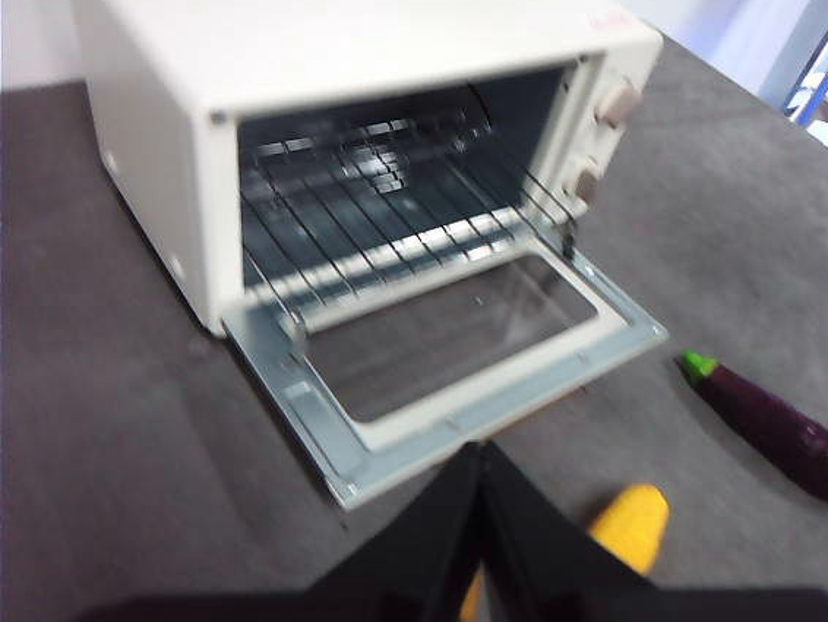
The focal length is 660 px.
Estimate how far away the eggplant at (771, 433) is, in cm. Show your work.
Physical size: about 4.2 cm
Edges: (761, 451), (789, 405)
Size in the image = sqrt((789 - 761)^2 + (451 - 405)^2) = 54 px
Depth = focal length * physical size / size in the image = 660 * 4.2 / 54 = 51.3 cm
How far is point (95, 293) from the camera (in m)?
0.489
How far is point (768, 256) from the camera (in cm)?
71.1
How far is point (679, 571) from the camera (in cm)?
44.2
